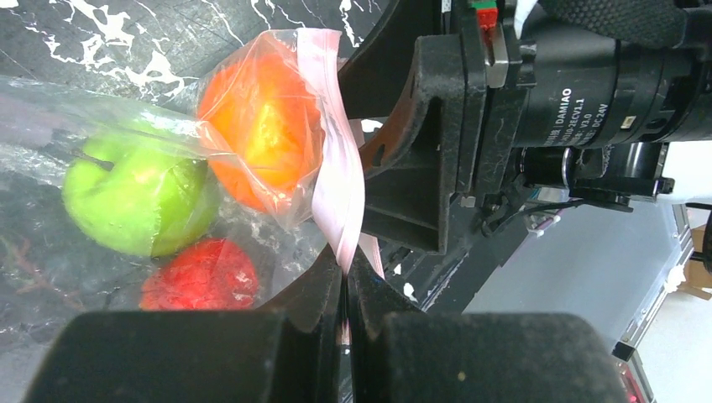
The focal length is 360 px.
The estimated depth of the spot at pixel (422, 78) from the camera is 3.7 in.
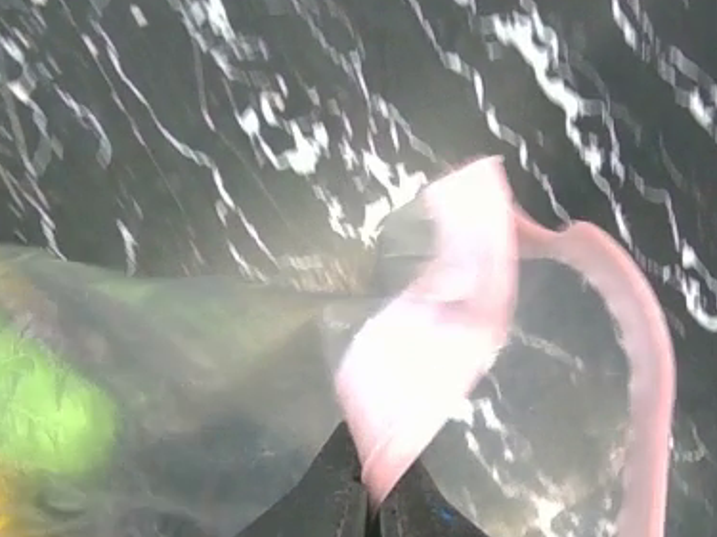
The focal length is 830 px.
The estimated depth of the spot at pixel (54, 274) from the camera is 14.9 in.
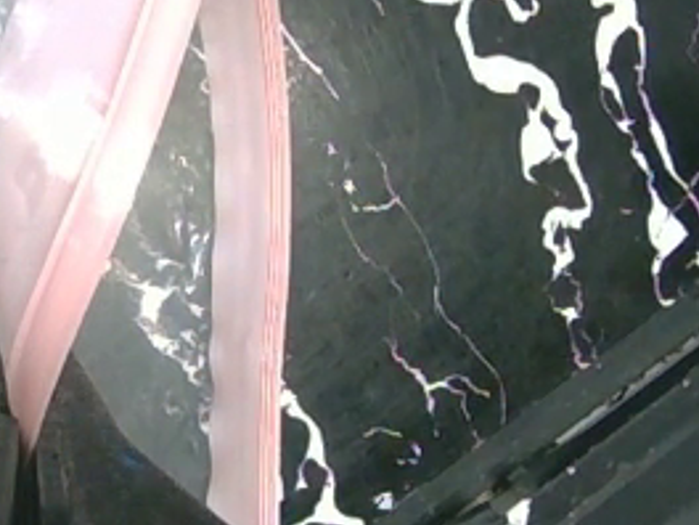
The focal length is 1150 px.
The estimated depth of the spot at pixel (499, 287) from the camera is 15.9 in.
